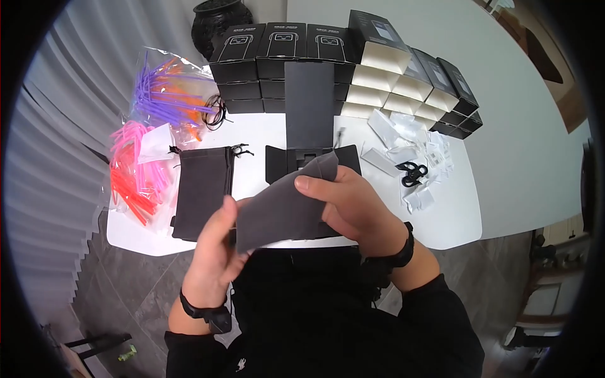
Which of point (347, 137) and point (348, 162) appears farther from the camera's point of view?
point (347, 137)

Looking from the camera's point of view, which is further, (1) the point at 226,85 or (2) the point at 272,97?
(2) the point at 272,97

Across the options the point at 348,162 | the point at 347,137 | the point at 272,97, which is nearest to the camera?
the point at 348,162

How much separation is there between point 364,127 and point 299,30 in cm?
30.4

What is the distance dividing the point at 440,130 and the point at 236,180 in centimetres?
63.5

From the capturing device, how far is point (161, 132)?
369 mm

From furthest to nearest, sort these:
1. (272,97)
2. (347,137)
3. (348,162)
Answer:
(347,137), (272,97), (348,162)

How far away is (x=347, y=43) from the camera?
0.338 metres

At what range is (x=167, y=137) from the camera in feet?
1.229

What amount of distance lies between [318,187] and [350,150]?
20.3 cm

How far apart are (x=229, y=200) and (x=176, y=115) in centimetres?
36.9

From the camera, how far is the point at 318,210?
0.254 metres

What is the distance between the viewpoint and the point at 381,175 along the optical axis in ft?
1.481

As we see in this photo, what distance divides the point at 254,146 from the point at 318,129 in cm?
16.6

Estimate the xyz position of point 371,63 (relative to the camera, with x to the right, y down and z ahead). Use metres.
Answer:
(0.145, -0.254, 0.320)

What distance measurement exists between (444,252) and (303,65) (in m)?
1.518

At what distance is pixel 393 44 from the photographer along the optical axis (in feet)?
0.876

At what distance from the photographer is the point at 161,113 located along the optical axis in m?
0.383

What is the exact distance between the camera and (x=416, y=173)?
0.439 metres

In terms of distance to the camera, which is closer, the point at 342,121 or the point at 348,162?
the point at 348,162

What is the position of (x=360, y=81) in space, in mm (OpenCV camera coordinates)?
(136, -243, 381)

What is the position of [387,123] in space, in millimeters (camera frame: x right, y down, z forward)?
(213, -159, 424)

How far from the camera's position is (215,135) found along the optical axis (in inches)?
17.82
